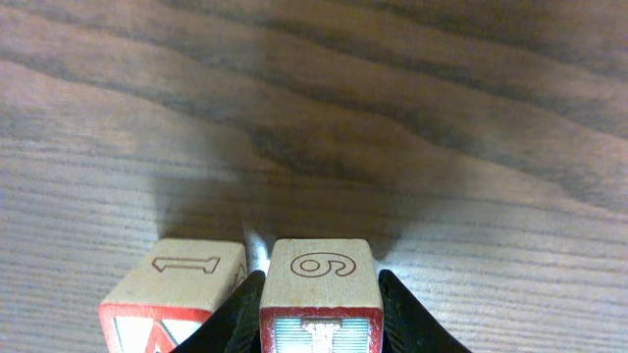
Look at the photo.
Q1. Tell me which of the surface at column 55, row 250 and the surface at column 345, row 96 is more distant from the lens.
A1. The surface at column 55, row 250 is the farther one.

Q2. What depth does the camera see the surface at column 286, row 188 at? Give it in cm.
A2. I'd estimate 9.7 cm.

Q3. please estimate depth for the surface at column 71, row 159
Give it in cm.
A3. 9.6 cm from the camera.

